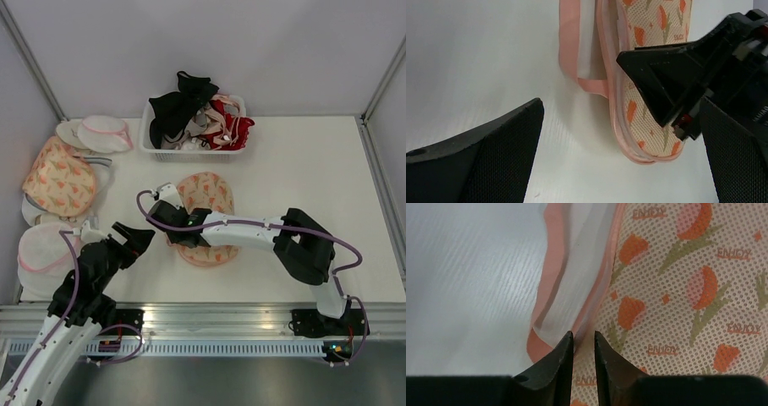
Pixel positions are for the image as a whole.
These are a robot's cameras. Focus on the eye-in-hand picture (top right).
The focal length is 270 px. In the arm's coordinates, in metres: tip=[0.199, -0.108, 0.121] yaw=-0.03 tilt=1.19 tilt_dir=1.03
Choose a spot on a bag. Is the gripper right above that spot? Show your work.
Bag: pixel (645, 132)
Spot straight below the gripper: (513, 98)
Error right in the image: about 0.121 m
Error up in the image: about -0.039 m
Image right, in the arm's axes = (cos(yaw), sin(yaw)) = (cos(-0.03), sin(-0.03)) = (1.000, -0.030)
Image up, in the arm's axes = (-sin(yaw), cos(yaw)) = (0.030, 1.000)
Move = error right * image right + error up * image up = 0.121 * (1.000, -0.030) + (-0.039) * (0.030, 1.000) = (0.120, -0.043) m
New position = tip + move = (0.199, -0.108) + (0.120, -0.043) = (0.319, -0.151) m
Length of the move = sqrt(0.120^2 + (-0.043)^2) = 0.127 m
Lined up (within 0.02 m)? 0.127 >= 0.02, so no
